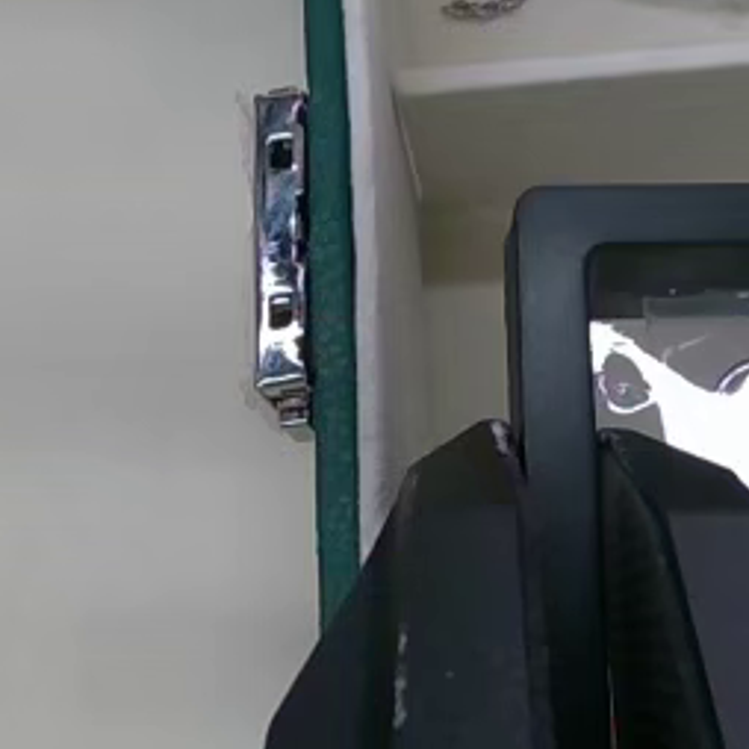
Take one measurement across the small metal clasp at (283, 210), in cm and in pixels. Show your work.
True size ≈ 3.5 cm
Opposite edges: (283, 89), (283, 423)
Size in the image = 423 - 89 = 334 px
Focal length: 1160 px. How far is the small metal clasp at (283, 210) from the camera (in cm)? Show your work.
Distance = focal length * true size / size in the image = 1160 * 3.5 / 334 = 12.2 cm
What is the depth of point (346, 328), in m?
0.11
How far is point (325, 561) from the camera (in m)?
0.10
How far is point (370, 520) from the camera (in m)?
0.10
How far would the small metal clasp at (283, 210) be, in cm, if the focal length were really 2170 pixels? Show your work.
Distance = focal length * true size / size in the image = 2170 * 3.5 / 334 = 22.7 cm
